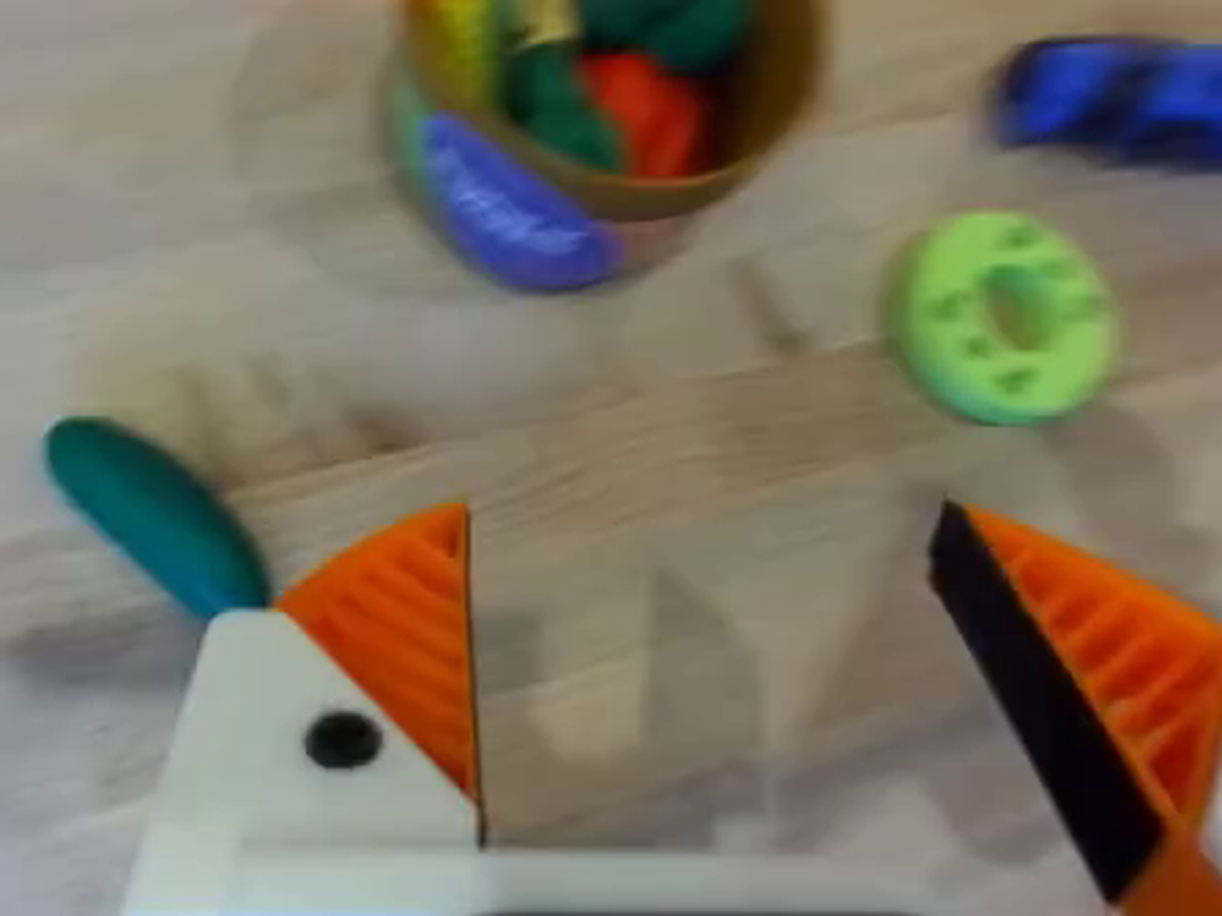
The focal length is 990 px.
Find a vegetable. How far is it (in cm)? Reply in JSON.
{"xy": [154, 512], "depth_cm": 31.0}
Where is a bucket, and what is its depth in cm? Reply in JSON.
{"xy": [597, 124], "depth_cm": 31.4}
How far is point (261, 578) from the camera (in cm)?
32.2
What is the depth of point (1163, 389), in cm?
43.5
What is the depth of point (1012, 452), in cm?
41.1
